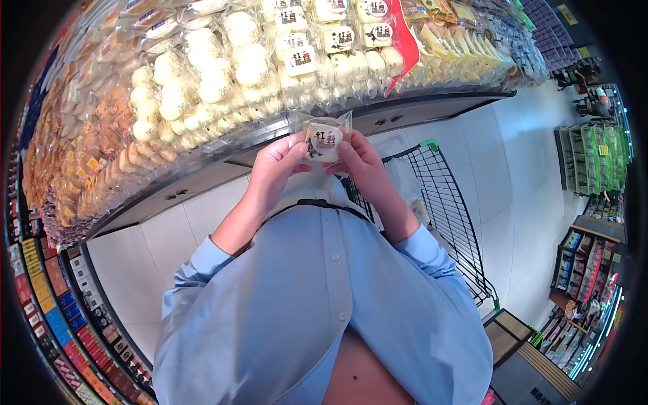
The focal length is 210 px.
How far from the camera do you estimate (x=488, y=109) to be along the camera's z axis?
1.395 m

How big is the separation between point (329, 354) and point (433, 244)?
1.032 ft

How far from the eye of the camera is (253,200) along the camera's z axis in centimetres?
31.3

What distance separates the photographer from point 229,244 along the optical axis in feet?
1.045

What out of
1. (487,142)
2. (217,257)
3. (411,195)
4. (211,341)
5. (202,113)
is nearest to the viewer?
(211,341)

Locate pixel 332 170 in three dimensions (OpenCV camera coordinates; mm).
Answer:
(19, -75, 386)

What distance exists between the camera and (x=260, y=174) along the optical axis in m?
0.311

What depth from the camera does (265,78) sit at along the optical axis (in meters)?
0.328

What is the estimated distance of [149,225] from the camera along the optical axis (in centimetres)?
143.3

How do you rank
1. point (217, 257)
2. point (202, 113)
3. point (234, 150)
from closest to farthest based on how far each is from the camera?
1. point (217, 257)
2. point (202, 113)
3. point (234, 150)

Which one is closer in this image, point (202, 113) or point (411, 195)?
point (202, 113)

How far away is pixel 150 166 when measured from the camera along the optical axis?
44.3 cm

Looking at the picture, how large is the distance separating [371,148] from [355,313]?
0.258m

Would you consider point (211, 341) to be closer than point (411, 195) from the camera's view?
Yes

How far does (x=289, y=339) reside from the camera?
17.6 cm

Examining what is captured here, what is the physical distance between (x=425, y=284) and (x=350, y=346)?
14.4 centimetres

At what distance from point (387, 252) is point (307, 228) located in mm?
129

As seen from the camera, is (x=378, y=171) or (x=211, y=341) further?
(x=378, y=171)

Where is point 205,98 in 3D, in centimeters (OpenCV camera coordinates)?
(-23.5, -22.6, 32.7)

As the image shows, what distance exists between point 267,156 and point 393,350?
316 millimetres

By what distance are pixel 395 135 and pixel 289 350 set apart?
1493mm

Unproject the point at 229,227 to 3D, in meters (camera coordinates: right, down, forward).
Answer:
(-0.152, 0.028, 0.318)

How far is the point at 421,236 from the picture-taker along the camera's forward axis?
370 millimetres
